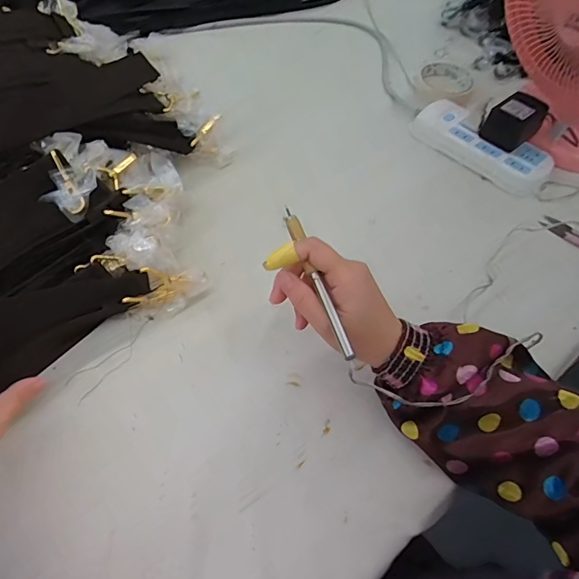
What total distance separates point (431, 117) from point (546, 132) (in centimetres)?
15.3

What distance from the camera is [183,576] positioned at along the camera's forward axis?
0.312 m

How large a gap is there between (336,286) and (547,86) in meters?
0.497

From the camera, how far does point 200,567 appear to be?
0.315m

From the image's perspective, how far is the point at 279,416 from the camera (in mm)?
386

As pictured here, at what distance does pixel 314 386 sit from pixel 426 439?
0.107m

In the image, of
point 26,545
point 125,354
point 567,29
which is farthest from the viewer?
point 567,29

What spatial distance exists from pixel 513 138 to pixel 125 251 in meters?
0.502

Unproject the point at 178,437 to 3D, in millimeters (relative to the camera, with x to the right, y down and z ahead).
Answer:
(-96, 128, 370)

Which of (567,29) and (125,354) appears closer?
(125,354)

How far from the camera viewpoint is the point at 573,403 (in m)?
0.335

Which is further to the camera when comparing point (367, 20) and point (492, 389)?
point (367, 20)

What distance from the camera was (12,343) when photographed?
1.212 feet

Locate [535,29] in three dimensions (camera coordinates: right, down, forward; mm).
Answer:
(318, -336, 578)

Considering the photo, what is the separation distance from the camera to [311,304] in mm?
337

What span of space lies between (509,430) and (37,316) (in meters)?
0.405

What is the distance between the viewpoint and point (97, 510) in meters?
0.338

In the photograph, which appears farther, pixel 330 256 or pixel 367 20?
pixel 367 20

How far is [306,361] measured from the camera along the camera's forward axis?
1.361 ft

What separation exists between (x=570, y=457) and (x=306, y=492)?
199 millimetres

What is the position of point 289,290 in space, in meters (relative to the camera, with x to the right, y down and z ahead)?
(0.000, 0.001, 0.345)

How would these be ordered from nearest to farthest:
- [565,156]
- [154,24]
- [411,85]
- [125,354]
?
1. [125,354]
2. [565,156]
3. [411,85]
4. [154,24]

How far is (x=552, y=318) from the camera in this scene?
1.771 ft
